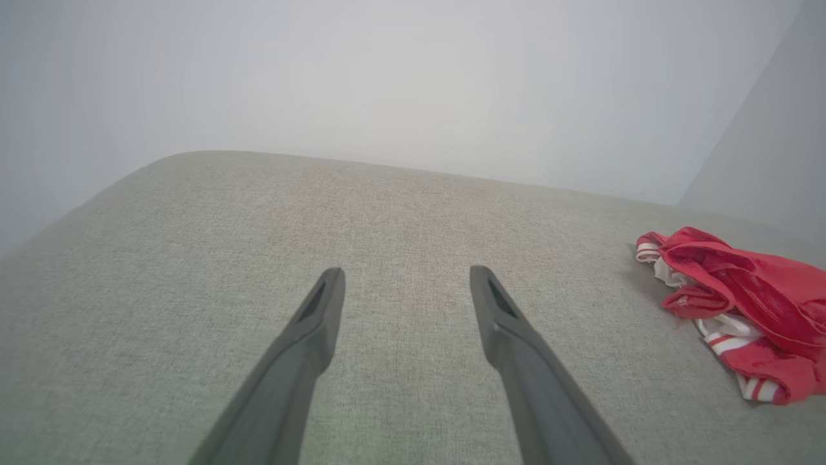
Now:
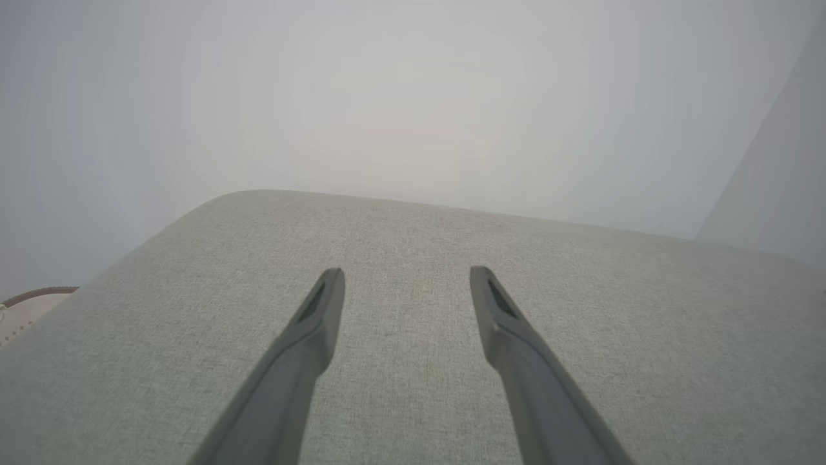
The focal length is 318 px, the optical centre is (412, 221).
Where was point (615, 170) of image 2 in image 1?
[602, 132]
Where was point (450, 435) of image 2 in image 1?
[423, 437]
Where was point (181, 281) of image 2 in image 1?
[102, 257]
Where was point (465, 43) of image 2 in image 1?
out of view
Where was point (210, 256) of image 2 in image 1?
[141, 226]
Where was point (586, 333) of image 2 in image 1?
[577, 309]
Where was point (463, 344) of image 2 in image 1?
[439, 326]
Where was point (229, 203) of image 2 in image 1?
[172, 165]
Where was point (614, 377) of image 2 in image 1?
[608, 358]
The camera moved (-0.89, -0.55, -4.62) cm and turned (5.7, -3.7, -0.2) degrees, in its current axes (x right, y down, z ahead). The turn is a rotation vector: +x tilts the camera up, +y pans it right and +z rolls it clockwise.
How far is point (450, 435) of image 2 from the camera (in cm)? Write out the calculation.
Same point in image 1: (423, 437)
Lens distortion: small
Without the rotation = (423, 437) rotated by (-5.7, 3.7, 0.2) degrees = (444, 488)
Shift in y = 488 - 435 = 53 px
Pixels from centre = 488 - 221 = 267 px
Depth = (focal length * move down - pixels from centre * move ahead) / shift = (318 * (-0.55) - 267 * (-4.62)) / 53 = (-174.9 - (-1233.54)) / 53 = 1058.64 / 53 = 20.0 cm
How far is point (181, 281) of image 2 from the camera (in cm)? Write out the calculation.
Same point in image 1: (102, 257)
Lens distortion: too large to triangulate
Depth: about 30.6 cm
